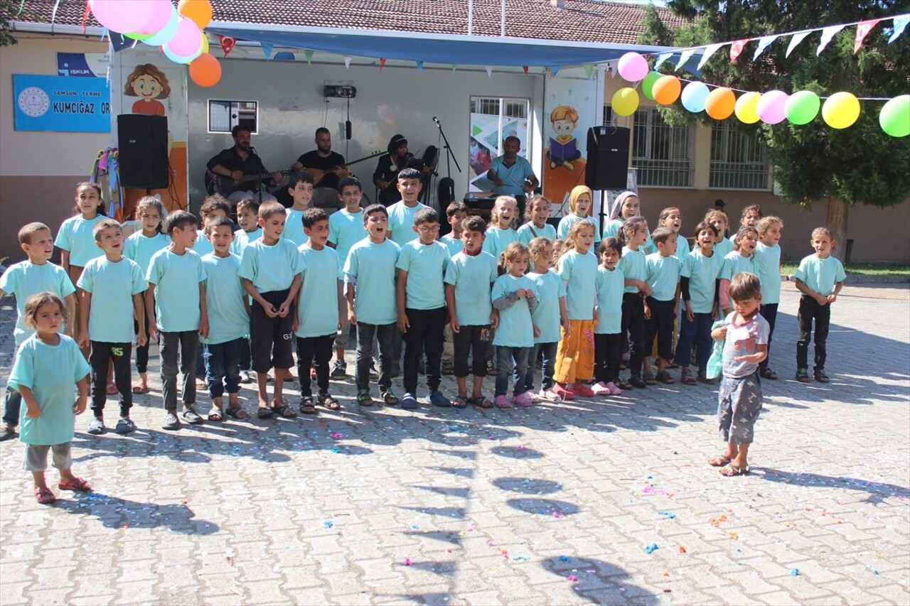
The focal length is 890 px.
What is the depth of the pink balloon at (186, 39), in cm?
719.5
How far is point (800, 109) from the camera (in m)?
7.078
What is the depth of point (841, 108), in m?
6.730
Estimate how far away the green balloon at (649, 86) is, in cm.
984.4
